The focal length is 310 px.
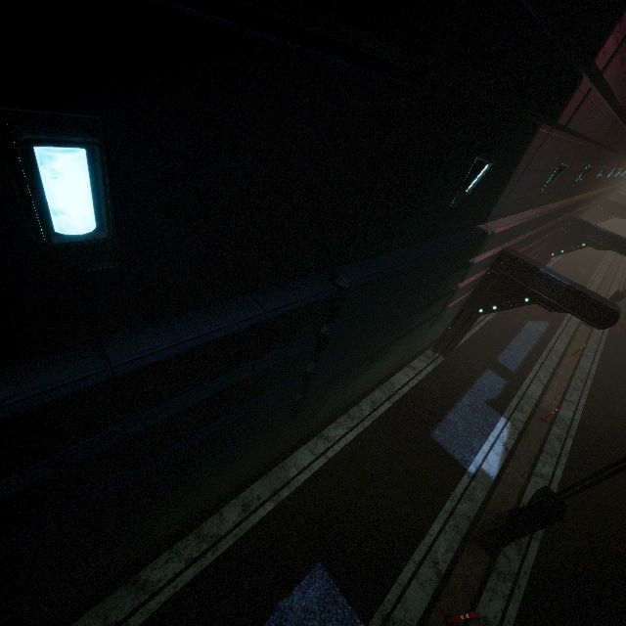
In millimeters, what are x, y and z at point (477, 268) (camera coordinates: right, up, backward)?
(5031, 1359, -9555)

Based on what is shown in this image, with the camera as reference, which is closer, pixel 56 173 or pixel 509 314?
pixel 56 173

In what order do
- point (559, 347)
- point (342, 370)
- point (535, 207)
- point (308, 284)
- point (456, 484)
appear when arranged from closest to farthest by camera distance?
point (308, 284), point (342, 370), point (456, 484), point (535, 207), point (559, 347)

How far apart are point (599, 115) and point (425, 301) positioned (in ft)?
21.5

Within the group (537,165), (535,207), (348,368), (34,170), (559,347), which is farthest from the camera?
(559,347)

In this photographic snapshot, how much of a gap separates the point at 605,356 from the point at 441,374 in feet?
37.9

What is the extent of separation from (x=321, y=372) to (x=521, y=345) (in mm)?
14072

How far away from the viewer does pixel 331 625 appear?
19.9 ft

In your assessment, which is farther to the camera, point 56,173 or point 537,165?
point 537,165

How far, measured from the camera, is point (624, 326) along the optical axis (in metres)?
20.5

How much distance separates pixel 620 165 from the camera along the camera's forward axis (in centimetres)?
2248

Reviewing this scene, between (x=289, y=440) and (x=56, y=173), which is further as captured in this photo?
(x=289, y=440)

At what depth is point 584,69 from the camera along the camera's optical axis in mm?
5754

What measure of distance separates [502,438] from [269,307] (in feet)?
35.7

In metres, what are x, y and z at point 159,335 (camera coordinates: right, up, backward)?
(-1.36, -0.20, -2.79)

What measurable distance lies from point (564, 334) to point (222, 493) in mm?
19508

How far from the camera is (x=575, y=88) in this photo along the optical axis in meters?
5.57

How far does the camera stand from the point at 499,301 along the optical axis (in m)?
11.0

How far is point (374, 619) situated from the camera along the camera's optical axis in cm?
629

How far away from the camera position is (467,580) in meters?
7.20

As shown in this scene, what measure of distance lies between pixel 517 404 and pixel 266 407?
37.6ft

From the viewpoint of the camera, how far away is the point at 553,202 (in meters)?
12.8

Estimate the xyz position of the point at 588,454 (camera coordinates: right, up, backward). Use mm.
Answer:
(9800, -5031, -11141)
